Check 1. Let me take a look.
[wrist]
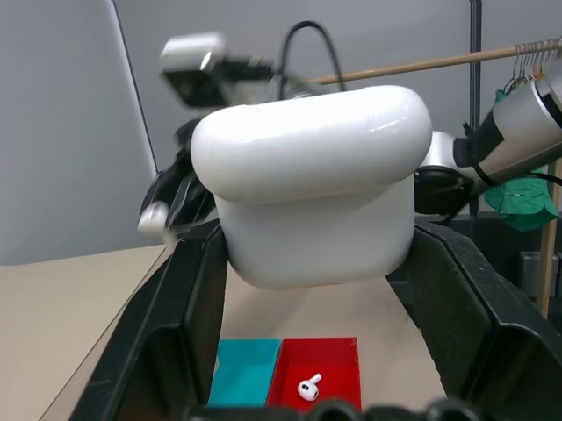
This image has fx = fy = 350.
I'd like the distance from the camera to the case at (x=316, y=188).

About 7 cm

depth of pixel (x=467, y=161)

About 33 cm

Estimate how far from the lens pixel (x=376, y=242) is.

About 9 cm

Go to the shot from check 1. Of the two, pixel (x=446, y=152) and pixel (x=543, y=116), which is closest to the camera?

Pixel (x=543, y=116)

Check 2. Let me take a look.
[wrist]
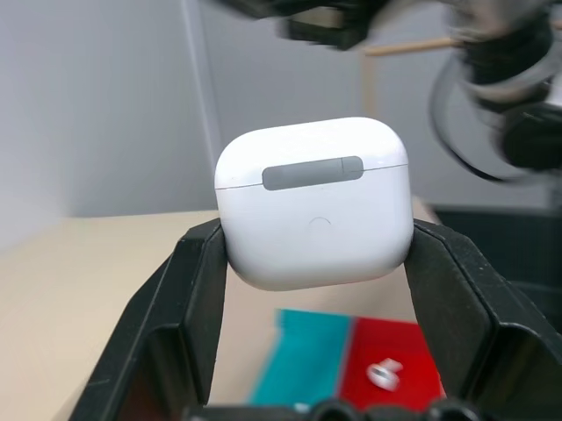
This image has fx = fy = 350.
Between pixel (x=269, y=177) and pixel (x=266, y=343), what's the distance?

About 28 cm

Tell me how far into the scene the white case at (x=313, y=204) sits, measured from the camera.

About 9 cm

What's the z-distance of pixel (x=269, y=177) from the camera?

About 9 cm

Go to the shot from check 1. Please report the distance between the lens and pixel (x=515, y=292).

About 6 cm

